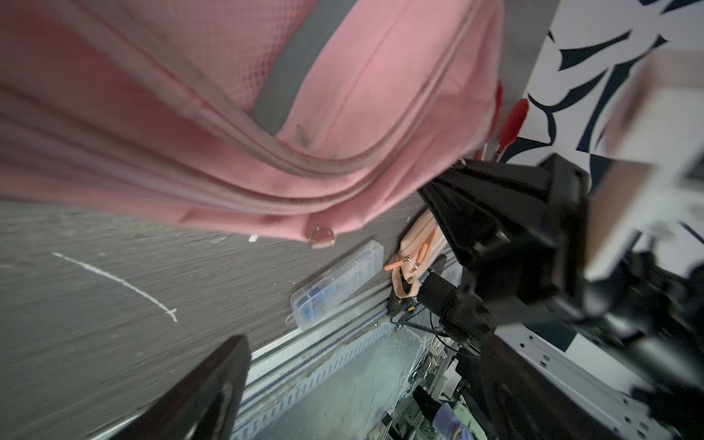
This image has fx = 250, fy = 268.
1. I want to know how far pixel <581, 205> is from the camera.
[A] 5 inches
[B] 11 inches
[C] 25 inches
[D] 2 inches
[A]
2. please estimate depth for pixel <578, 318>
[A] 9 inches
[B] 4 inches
[B]
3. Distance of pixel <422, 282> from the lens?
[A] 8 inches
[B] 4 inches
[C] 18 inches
[C]
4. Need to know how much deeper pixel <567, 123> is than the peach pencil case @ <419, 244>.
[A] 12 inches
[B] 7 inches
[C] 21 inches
[B]
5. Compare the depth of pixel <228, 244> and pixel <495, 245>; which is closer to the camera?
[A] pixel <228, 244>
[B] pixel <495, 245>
[B]
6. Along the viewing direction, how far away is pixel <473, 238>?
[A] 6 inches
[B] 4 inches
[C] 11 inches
[A]
